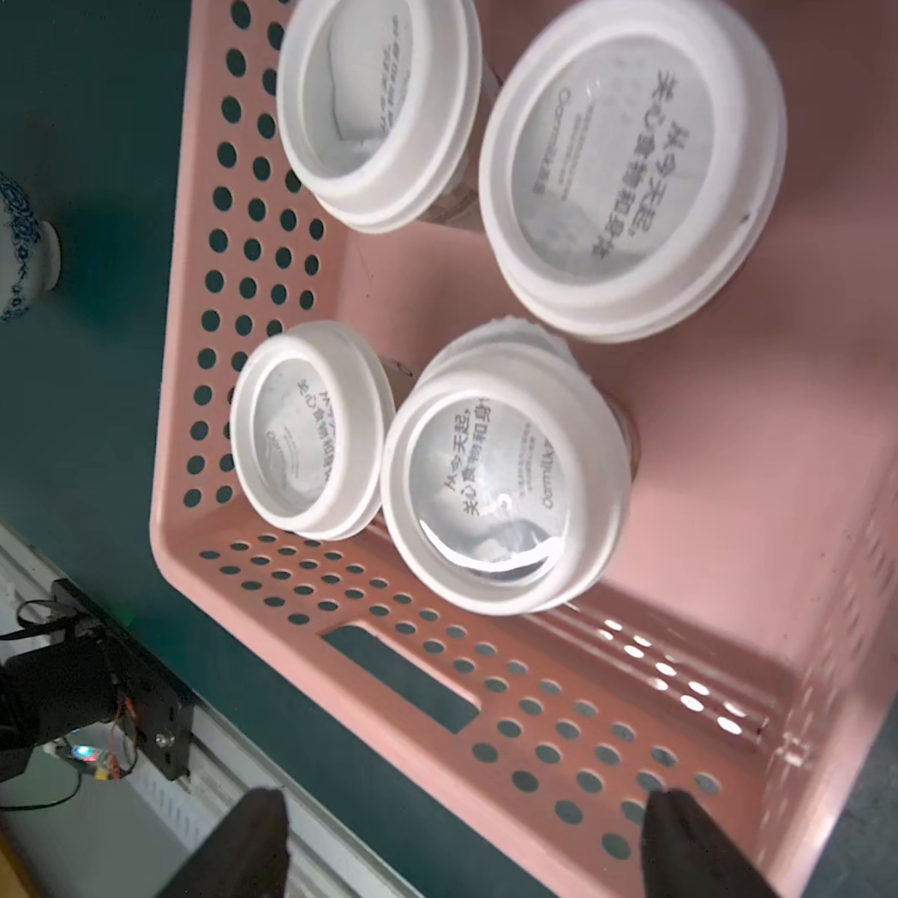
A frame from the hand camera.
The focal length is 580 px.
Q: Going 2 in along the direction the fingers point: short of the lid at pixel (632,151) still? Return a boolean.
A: True
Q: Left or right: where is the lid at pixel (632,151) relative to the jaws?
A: right
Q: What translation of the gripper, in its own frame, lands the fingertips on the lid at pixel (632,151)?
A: 1.6 in right, 3.7 in up, 3.6 in forward
